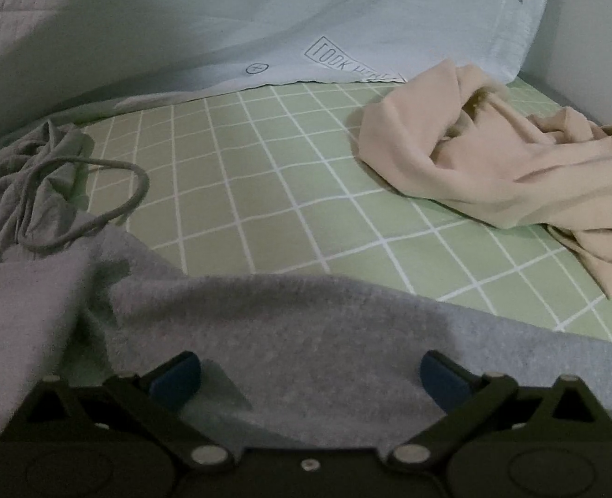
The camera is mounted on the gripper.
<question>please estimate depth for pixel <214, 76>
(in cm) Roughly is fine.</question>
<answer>roughly 37 cm</answer>
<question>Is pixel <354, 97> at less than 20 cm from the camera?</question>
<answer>no</answer>
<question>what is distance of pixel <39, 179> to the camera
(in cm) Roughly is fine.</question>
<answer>roughly 23 cm</answer>
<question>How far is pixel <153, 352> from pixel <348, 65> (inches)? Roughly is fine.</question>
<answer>roughly 16 in</answer>
